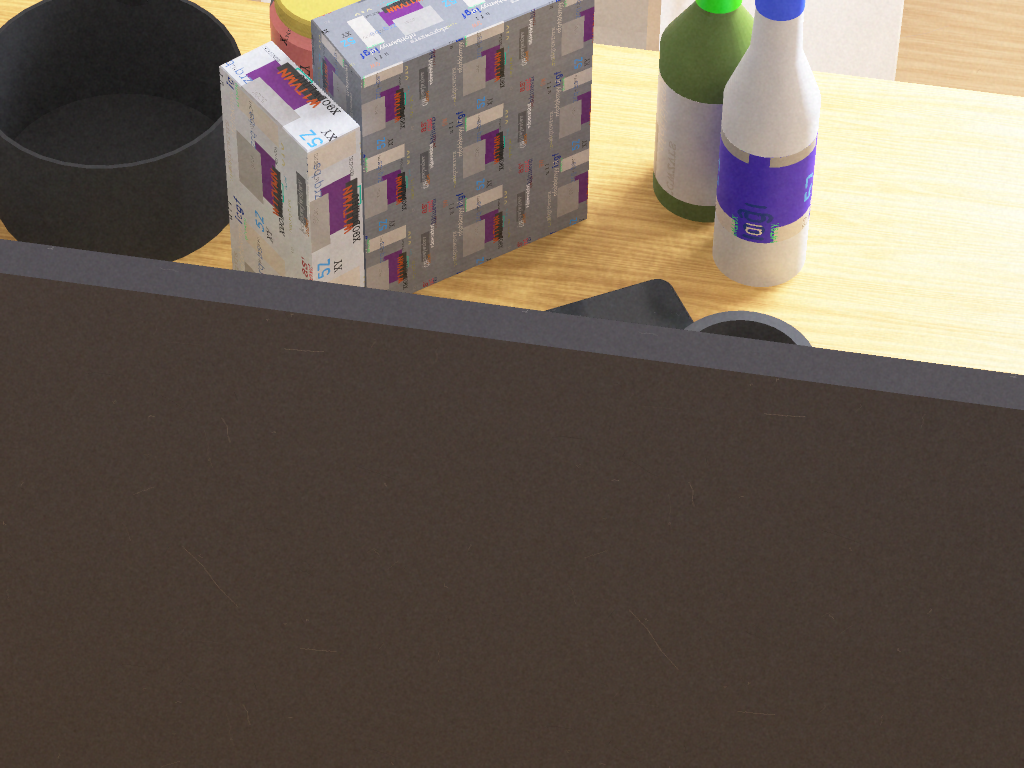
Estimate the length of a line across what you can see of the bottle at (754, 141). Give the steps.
True size ≈ 6.0 cm
Edge pixels: (720, 139), (816, 146)
Size in the image = √((816 − 720)² + (146 − 139)²) = 96 px
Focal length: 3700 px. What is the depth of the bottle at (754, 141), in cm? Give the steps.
Distance from the camera = focal length × true size / size in the image = 3700 × 6.0 / 96 = 231.2 cm
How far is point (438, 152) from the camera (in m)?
2.272
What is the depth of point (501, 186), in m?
2.327
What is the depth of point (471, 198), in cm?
231.9
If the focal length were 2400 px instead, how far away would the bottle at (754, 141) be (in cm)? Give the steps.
Distance from the camera = focal length × true size / size in the image = 2400 × 6.0 / 96 = 150.0 cm
